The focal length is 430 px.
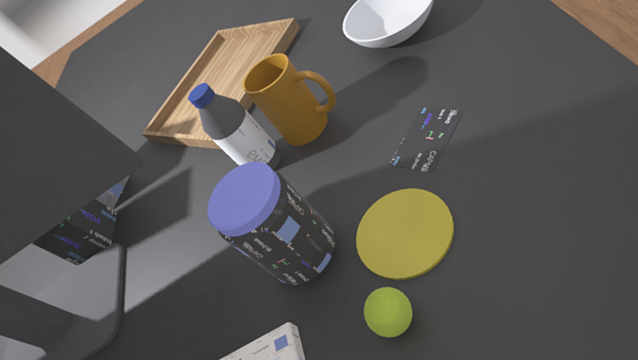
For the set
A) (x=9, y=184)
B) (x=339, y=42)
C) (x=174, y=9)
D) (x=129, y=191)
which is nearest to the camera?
(x=9, y=184)

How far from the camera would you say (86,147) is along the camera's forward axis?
0.45m

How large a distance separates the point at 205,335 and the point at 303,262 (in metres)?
0.16

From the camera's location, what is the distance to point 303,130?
568mm

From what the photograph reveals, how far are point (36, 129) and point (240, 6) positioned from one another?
0.67m

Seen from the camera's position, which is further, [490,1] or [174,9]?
[174,9]

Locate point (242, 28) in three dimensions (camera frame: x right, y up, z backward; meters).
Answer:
(-0.153, 0.301, -0.851)

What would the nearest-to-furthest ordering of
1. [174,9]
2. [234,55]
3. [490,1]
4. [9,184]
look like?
[9,184]
[490,1]
[234,55]
[174,9]

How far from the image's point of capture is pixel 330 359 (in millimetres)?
393

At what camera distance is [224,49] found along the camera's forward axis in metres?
0.88

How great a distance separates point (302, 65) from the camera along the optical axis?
2.315ft

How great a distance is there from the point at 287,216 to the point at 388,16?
41.2 cm

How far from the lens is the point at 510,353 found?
32.5cm

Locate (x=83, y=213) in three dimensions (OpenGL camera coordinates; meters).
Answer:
(-0.362, -0.052, -0.656)

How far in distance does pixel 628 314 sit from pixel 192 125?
0.67 meters

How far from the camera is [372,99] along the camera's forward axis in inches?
22.49

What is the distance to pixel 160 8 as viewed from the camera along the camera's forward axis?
127.5cm

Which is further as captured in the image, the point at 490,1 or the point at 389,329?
the point at 490,1

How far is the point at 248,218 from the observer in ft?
1.21

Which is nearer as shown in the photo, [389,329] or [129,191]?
[389,329]

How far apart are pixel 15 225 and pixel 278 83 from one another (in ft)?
1.12

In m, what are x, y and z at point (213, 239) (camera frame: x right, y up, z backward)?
(-0.140, -0.079, -0.566)

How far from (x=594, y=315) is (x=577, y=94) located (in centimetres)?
22.2
